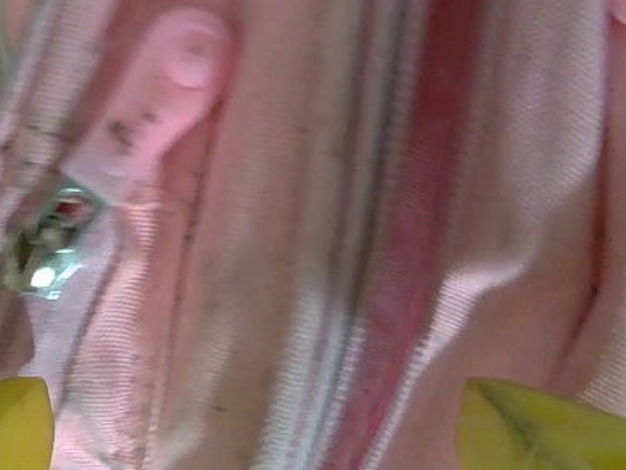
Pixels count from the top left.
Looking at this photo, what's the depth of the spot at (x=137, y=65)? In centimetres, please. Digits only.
8.3
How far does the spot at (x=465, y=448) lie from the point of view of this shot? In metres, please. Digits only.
0.097
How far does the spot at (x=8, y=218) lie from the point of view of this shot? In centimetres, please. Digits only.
8.3
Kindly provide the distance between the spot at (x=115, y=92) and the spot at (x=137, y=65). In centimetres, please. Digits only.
0.5
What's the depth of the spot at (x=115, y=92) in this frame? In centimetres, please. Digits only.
8.3
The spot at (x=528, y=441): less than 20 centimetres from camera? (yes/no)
yes
